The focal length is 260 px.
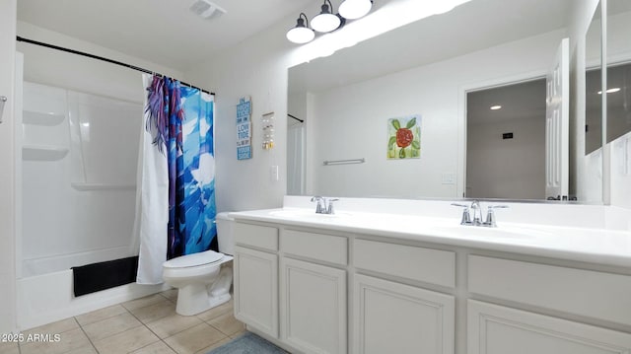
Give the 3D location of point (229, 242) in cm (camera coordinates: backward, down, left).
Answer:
(-235, 59, 78)

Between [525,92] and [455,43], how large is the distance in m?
0.45

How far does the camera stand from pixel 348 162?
6.14 ft

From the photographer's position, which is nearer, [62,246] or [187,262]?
[187,262]

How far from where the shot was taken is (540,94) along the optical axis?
4.07 ft

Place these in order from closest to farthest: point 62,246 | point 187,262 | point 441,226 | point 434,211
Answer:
point 441,226 < point 434,211 < point 187,262 < point 62,246

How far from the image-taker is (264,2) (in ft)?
6.57

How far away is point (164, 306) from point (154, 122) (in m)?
1.54

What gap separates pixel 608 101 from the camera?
3.35 ft

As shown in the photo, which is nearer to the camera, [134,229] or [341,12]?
[341,12]

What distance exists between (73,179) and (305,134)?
237cm

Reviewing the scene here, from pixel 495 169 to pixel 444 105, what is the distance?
1.45ft

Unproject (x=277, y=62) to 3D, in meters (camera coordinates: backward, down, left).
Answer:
(-2.25, -0.99, 0.33)

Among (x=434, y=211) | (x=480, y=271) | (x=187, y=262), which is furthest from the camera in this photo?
(x=187, y=262)

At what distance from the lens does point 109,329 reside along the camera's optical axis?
177cm

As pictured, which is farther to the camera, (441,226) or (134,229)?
(134,229)

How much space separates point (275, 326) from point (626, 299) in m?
1.43

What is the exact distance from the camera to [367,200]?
1754 millimetres

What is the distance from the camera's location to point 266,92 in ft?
7.63

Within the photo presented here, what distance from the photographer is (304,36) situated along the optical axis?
1937mm

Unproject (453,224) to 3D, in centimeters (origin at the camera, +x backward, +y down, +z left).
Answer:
(-129, 23, -68)

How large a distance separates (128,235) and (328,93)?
2.72 m

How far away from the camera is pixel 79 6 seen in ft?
6.74
